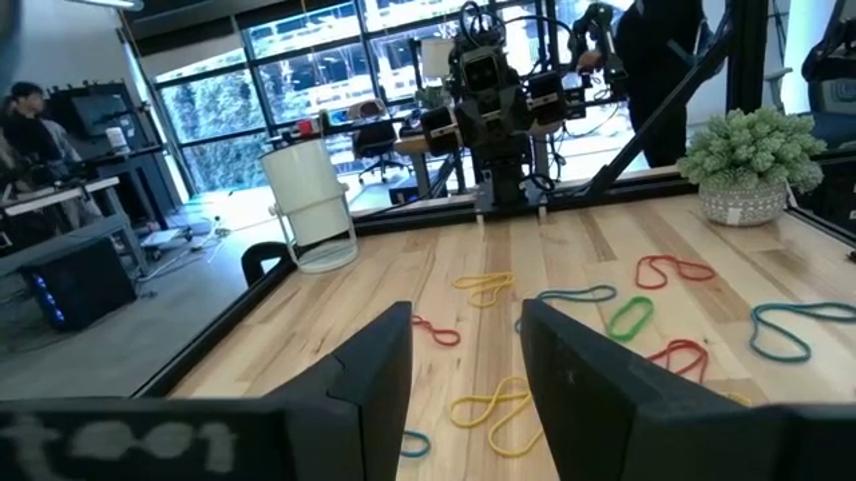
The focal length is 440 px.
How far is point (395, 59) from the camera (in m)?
3.96
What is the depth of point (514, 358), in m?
0.40
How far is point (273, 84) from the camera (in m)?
4.19
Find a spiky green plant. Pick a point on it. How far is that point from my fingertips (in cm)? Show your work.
Where the fingertips would meet: at (471, 320), depth ≈ 11.0 cm
Spiky green plant: at (753, 148), depth ≈ 50.2 cm
Ahead = object depth − fingertip depth = 50.2 − 11.0 = 39.2 cm
Right of the fingertips ≈ 36.8 cm
Down from the fingertips ≈ -13.2 cm
Straight-line distance = √(ahead² + right² + down²) = √(39.2² + 36.8² + (-13.2)²) = 55.4 cm
